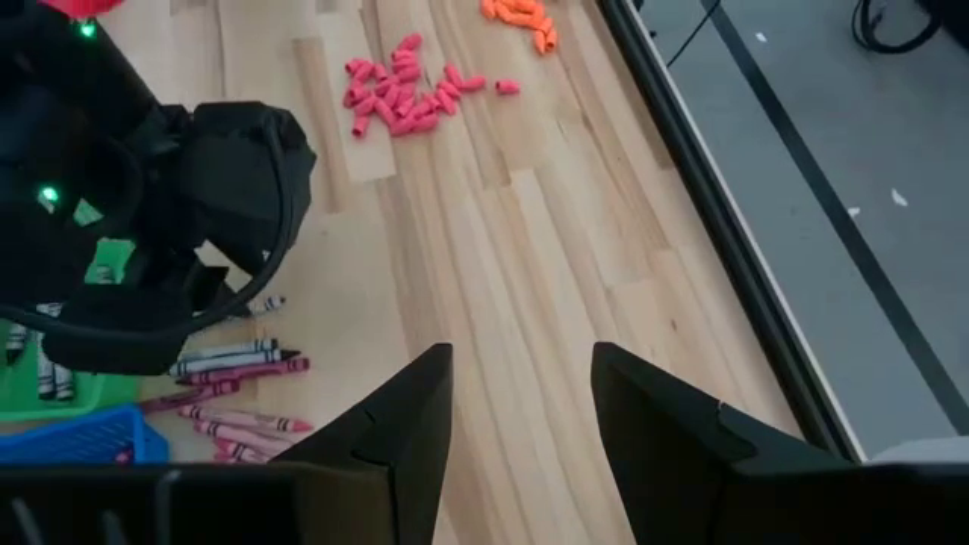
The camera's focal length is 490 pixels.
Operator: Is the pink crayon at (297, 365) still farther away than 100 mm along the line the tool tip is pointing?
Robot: yep
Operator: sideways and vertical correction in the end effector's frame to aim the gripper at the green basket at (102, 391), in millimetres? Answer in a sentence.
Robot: The alignment correction needed for the green basket at (102, 391) in the gripper frame is 237 mm to the left and 112 mm down.
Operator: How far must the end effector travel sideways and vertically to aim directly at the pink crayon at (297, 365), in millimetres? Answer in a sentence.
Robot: That's 143 mm to the left and 130 mm down.
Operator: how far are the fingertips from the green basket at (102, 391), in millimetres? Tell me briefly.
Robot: Roughly 303 mm.
